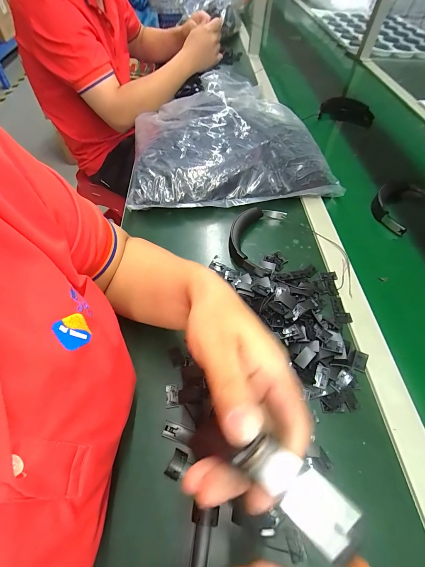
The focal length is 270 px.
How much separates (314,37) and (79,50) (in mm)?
1564

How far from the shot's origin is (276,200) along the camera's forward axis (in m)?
0.52

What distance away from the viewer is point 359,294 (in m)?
0.41

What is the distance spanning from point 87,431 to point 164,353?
0.18m

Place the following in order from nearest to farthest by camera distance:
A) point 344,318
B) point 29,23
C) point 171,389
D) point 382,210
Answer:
point 171,389 < point 344,318 < point 382,210 < point 29,23

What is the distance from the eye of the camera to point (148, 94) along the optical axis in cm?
82.1

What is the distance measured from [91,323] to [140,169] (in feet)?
1.19

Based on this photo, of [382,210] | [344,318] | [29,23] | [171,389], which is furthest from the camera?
[29,23]

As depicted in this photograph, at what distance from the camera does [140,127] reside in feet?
2.05

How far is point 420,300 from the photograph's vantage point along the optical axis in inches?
20.17

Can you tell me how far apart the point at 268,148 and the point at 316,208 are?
0.480ft

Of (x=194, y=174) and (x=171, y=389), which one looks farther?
(x=194, y=174)

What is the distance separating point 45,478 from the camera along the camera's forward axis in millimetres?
162

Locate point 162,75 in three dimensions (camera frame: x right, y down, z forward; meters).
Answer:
(-0.146, -0.606, 0.789)

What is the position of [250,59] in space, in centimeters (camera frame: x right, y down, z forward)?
(14.2, -84.8, 102.6)

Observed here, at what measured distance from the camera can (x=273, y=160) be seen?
0.51 m

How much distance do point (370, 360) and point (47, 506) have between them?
1.165ft

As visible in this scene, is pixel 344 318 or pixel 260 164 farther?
pixel 260 164

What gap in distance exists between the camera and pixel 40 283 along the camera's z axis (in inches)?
7.17

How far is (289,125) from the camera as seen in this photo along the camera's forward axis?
554mm

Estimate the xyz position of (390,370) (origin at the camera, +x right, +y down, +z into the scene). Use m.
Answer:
(0.223, 0.109, 0.340)

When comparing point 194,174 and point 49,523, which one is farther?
point 194,174

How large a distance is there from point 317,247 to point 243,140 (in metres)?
0.24
